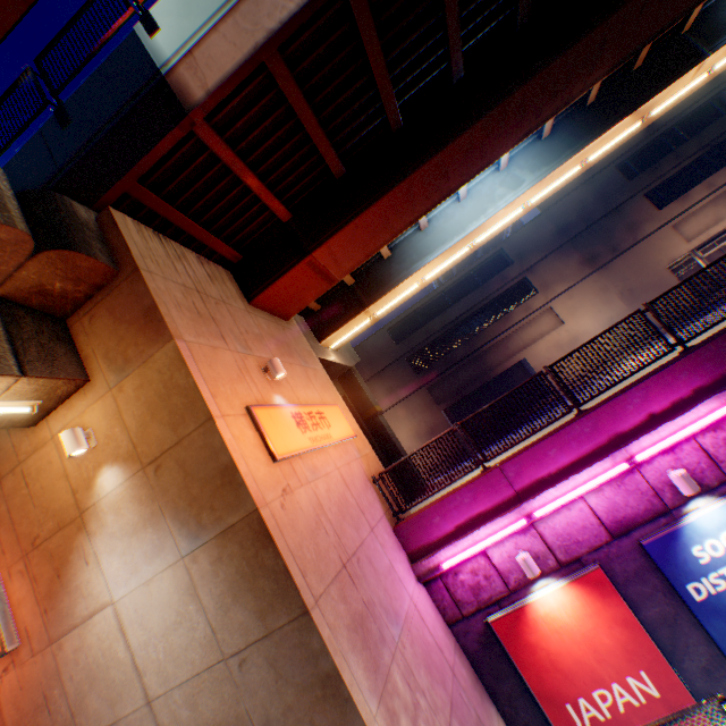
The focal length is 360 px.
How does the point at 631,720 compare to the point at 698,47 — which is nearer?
the point at 631,720

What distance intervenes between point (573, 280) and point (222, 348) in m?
27.9

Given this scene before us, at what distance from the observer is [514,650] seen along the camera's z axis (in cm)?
766

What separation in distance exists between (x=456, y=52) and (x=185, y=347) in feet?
28.1

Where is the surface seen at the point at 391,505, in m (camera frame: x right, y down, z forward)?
(0.74, 3.62, 9.23)

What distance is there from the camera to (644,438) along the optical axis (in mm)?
7344

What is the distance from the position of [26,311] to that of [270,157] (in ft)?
18.4

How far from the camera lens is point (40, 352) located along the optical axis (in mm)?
5793

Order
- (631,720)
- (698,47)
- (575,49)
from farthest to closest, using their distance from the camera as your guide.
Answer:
(698,47) > (575,49) > (631,720)

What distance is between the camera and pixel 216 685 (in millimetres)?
5070

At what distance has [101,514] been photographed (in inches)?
234

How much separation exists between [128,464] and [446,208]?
518 inches

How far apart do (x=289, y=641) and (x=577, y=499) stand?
6291 mm

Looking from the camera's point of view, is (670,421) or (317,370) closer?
(670,421)

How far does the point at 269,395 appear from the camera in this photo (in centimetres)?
752

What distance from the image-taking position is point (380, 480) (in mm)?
10172

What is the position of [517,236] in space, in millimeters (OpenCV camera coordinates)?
(12184, -9952, 28562)

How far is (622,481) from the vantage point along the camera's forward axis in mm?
7516

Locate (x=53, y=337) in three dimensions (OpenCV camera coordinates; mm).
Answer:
(-5252, -434, 6168)

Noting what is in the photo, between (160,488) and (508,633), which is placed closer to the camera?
(160,488)

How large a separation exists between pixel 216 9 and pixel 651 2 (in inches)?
372

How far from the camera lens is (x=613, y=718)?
23.2ft

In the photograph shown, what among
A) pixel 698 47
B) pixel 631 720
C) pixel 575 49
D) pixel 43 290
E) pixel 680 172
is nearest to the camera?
pixel 43 290
